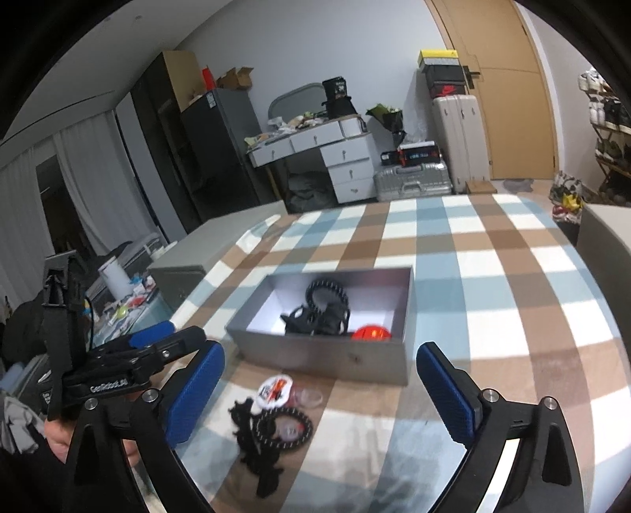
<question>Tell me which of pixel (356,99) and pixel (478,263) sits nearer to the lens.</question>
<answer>Closer: pixel (478,263)</answer>
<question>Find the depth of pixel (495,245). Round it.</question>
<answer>Maybe 30 cm.</answer>
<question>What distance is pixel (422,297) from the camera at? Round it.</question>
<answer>28 cm.</answer>
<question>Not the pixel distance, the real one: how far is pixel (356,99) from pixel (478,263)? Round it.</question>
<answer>Around 198 cm, point to point.</answer>
